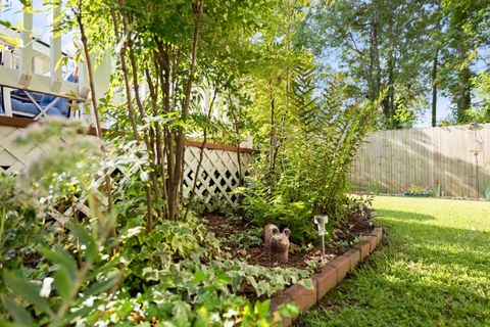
### please estimate depth for the deck post located at (27, 48)
Give it in feet. A rough figure will do.
Maybe 10 ft.

### Tell me how far into the scene the light stake sits, measured from the camera. Give it in feet. A rough figure will do.
It's about 10 ft away.

### How far apart, point to point, are the thin tree trunk located at (200, 156) and the light stake located at (322, 229)? Give it in feet. A rough figure will do.
Straight line: 4 ft.

